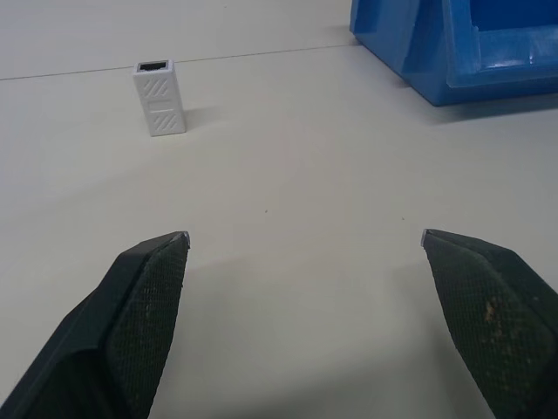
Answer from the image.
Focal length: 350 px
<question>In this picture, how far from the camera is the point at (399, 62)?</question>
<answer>21.9 cm</answer>
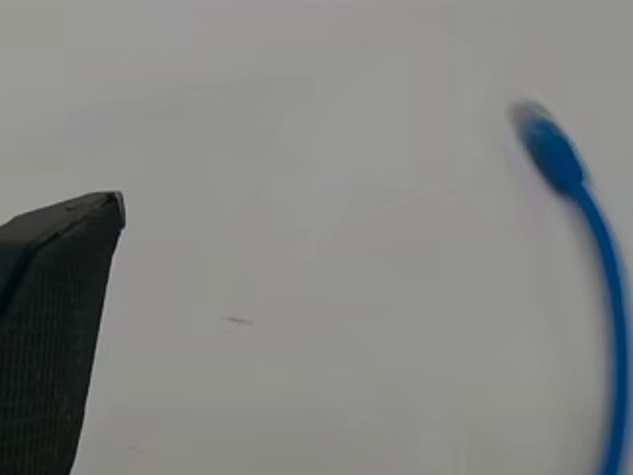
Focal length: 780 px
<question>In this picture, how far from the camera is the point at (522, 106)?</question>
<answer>28.6 cm</answer>
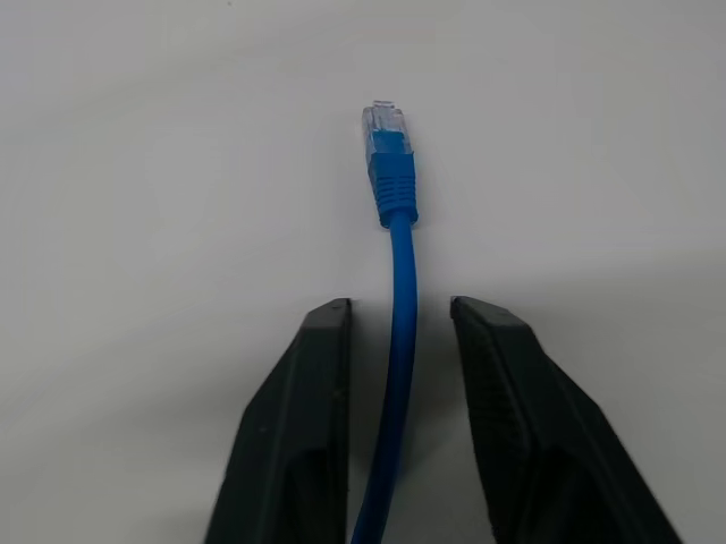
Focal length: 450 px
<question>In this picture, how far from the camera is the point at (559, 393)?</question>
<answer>6.5 cm</answer>
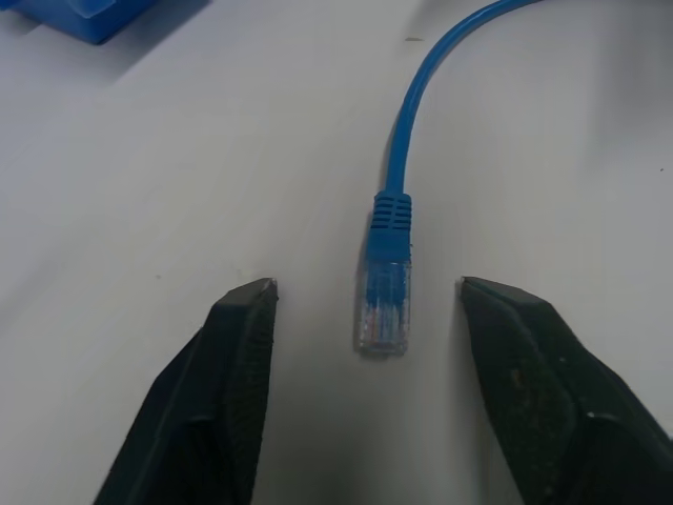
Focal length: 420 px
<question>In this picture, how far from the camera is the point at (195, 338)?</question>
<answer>7.5 cm</answer>
